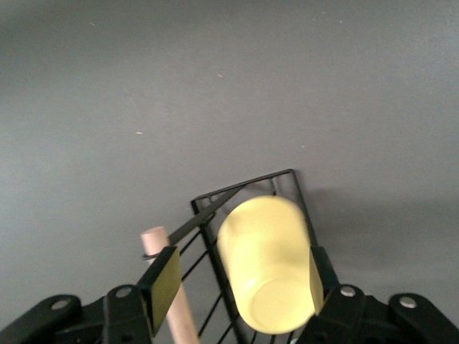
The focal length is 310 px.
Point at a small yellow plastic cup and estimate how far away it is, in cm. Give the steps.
Position in the image: (267, 266)
Edges: (250, 200), (292, 330)
Size in the image = sqrt((292 - 250)**2 + (330 - 200)**2) = 137 px
True size ~ 9.6 cm
Depth = focal length * true size / size in the image = 310 * 9.6 / 137 = 21.7 cm
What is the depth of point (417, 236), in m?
0.322
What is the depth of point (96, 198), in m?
0.421
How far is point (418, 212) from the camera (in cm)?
31.8
